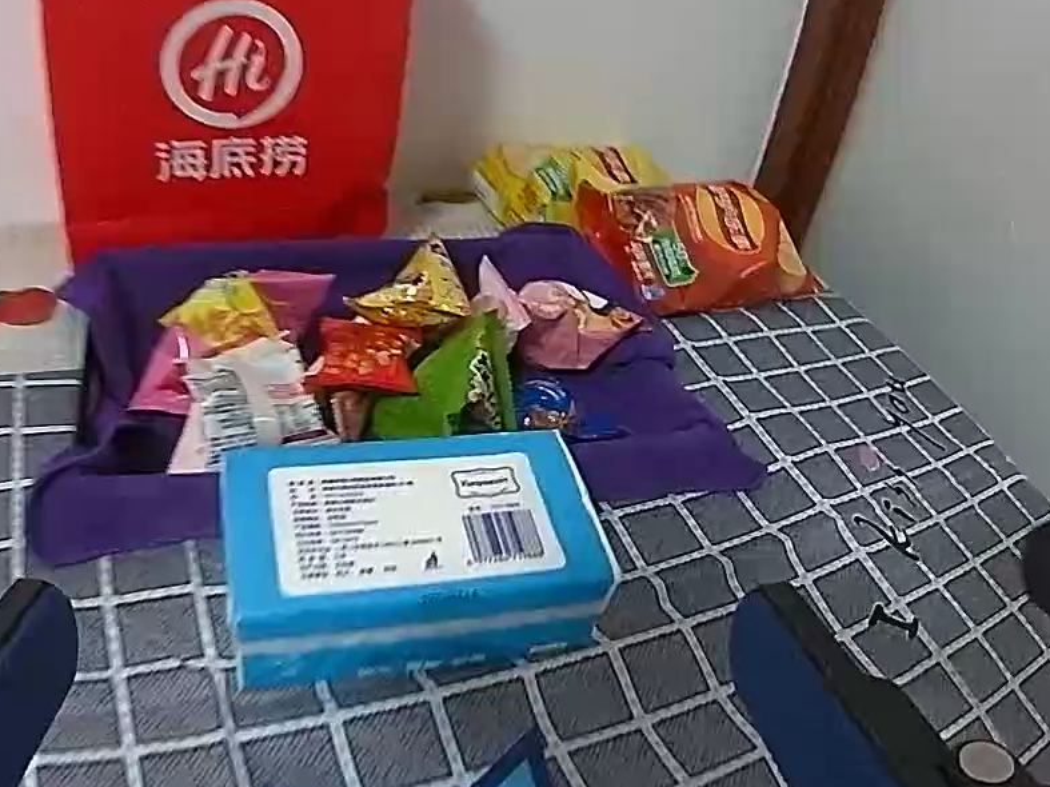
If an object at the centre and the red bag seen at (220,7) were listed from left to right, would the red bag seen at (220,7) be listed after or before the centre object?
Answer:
Before.
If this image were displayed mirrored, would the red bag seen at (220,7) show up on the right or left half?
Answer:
Right.
